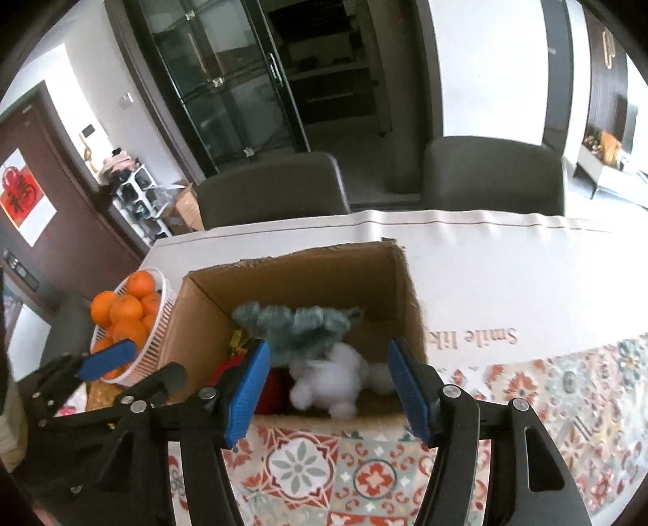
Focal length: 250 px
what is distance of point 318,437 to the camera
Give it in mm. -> It's roughly 259 mm from the lens.
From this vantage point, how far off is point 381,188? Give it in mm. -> The depth is 1673 mm.
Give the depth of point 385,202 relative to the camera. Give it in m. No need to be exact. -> 1.57 m from the camera.
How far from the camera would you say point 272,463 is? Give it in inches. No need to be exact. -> That's 10 in.
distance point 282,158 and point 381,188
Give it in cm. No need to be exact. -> About 136 cm.
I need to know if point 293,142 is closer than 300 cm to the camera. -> Yep
